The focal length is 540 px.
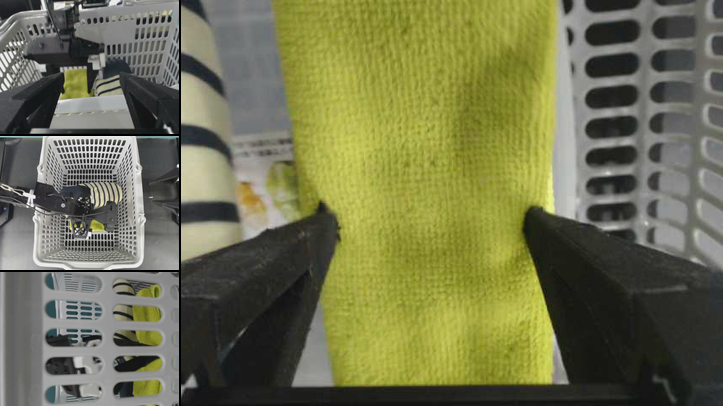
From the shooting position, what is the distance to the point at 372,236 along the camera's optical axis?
0.527ft

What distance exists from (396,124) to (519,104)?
3.9 cm

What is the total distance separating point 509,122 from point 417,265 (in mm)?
44

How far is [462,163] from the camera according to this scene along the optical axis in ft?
0.473

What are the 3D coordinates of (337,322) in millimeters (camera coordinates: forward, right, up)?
(148, -29, -34)

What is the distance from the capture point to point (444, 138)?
0.142 metres

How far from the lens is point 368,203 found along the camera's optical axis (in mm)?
159

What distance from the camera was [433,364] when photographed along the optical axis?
150 millimetres

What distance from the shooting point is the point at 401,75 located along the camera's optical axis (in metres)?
0.147

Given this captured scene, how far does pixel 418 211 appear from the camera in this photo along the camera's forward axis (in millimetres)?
154

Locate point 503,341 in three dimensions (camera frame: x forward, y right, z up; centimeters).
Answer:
(14.7, 1.7, -3.9)

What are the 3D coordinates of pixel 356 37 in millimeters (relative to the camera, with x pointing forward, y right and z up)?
(146, -23, 44)

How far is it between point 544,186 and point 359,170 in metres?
0.053

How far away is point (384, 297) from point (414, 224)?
0.070 feet

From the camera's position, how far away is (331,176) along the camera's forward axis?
0.157 metres

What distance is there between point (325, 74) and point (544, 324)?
3.62 inches

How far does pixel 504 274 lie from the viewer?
14.9 centimetres

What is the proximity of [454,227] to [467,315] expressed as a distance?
2.5cm
